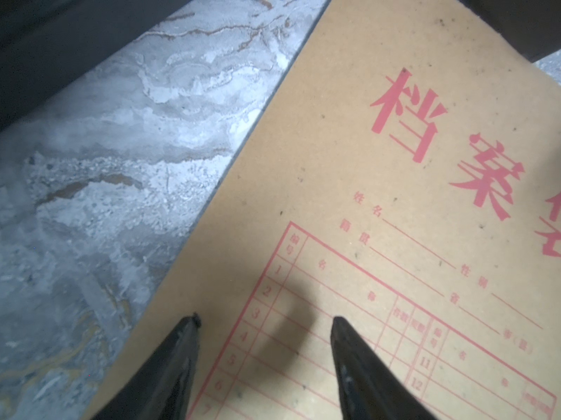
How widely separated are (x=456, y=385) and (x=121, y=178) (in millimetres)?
174

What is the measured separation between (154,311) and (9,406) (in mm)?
51

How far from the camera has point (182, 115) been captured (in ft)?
0.311

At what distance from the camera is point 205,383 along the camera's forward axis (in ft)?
0.302

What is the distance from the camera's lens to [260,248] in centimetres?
10.0

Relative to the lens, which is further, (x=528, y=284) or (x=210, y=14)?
(x=528, y=284)

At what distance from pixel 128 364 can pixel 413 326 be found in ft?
0.402

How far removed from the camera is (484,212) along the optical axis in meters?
0.131

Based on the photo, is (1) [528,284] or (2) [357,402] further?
(1) [528,284]

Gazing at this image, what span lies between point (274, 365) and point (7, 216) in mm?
112

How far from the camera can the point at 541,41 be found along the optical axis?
144mm

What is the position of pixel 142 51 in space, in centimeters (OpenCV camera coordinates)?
(-5.7, -6.2, 9.1)

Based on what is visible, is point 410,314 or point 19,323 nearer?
point 19,323

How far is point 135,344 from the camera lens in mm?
86

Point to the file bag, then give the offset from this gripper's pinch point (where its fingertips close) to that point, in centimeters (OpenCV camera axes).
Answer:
(406, 218), offset (6.8, -4.3, 2.2)

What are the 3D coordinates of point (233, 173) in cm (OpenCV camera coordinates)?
(-2.1, -1.5, 9.9)

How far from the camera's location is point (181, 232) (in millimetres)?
92

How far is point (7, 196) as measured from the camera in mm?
77
